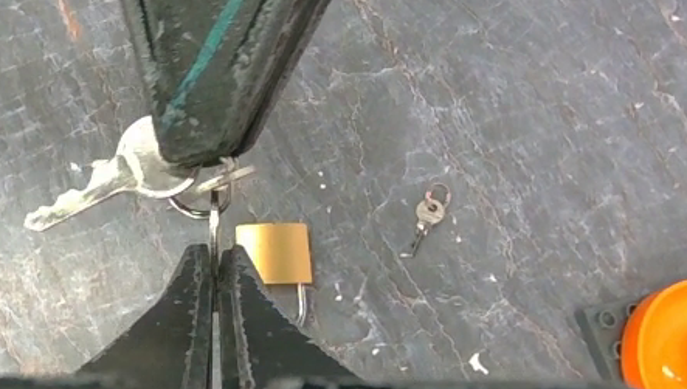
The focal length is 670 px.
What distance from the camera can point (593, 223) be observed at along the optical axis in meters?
0.400

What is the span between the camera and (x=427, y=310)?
0.354 metres

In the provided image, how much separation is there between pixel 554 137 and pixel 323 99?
13.7cm

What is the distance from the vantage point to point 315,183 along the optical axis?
364 mm

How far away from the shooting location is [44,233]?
316 millimetres

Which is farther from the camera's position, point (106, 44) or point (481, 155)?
point (481, 155)

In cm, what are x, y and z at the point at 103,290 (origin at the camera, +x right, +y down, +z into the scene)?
(-11.7, 4.7, 31.3)

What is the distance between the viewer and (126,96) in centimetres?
35.4

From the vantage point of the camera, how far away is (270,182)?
1.173 feet

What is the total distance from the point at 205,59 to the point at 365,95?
292 mm

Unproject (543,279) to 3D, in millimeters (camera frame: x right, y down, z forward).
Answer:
(103, 45, 378)

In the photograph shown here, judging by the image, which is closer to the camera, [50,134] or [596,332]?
[50,134]

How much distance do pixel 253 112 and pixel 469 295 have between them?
0.274m

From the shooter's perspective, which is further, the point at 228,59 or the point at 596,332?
the point at 596,332

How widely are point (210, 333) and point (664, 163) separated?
1.284 feet

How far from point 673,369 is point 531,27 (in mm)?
213

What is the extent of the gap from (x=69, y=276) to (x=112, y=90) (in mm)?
107

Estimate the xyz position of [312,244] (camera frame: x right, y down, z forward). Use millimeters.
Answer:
(-17, 25, 351)

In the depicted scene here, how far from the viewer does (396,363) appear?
34.0 centimetres

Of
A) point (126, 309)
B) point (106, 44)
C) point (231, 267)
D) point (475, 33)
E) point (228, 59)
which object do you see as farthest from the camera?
point (475, 33)

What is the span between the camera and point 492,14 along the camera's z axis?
43.9 centimetres

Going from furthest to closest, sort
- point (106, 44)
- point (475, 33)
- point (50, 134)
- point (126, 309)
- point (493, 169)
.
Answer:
1. point (475, 33)
2. point (493, 169)
3. point (106, 44)
4. point (50, 134)
5. point (126, 309)

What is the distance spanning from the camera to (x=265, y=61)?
10.4 centimetres
